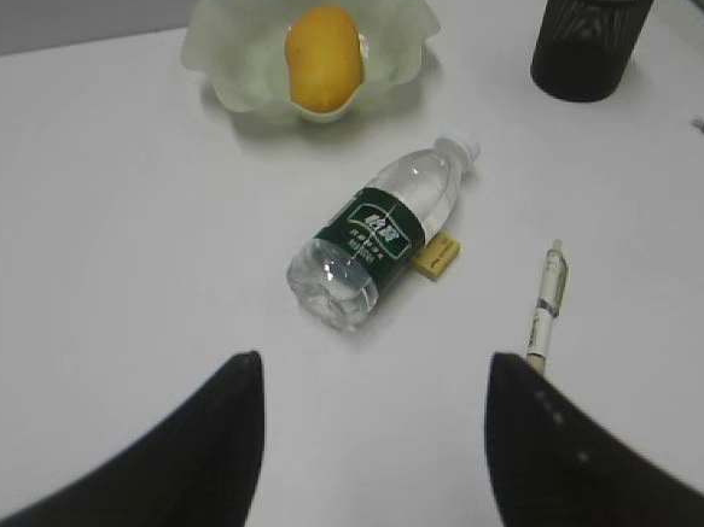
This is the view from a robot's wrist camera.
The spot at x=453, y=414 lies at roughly 35.9cm from the camera.
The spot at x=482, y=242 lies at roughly 42.7cm from the camera.
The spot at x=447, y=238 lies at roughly 41.7cm from the camera.
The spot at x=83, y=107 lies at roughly 52.1cm from the camera.
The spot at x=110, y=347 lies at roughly 39.1cm from the camera.
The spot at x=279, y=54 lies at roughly 54.6cm from the camera.
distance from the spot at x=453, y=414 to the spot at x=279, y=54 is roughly 36.3cm
